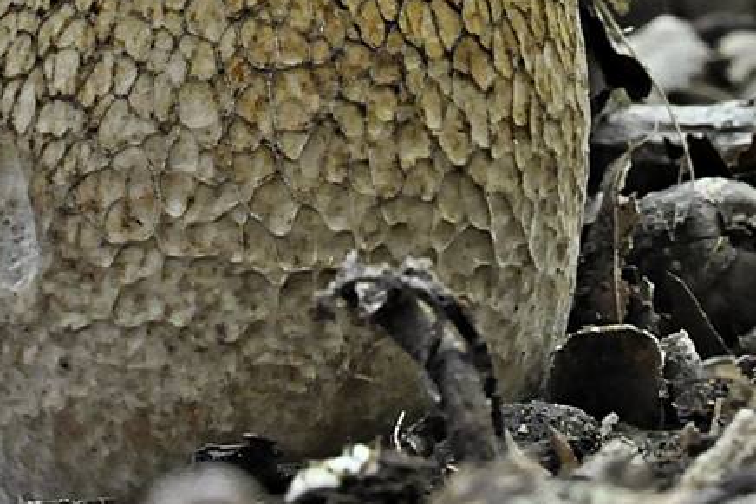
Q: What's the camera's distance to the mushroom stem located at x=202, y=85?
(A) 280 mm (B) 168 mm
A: (A)
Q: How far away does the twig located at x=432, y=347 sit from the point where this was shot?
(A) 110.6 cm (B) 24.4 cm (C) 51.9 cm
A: (B)
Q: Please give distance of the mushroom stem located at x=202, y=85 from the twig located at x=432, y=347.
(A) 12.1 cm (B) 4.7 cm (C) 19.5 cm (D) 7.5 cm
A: (B)
